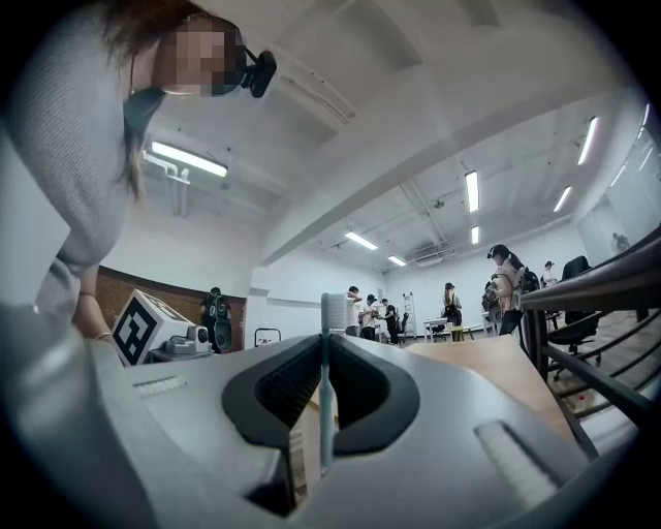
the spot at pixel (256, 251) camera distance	296.1 cm.
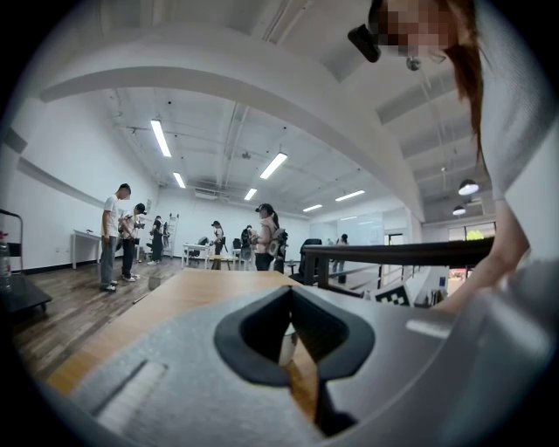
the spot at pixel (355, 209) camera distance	478.8 cm.
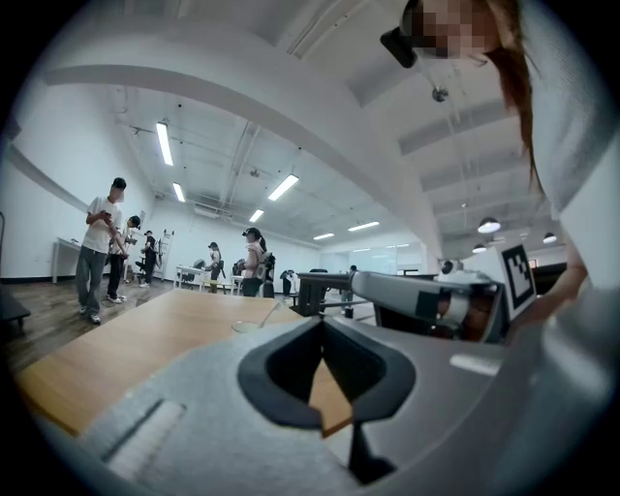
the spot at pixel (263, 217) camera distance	505.8 cm.
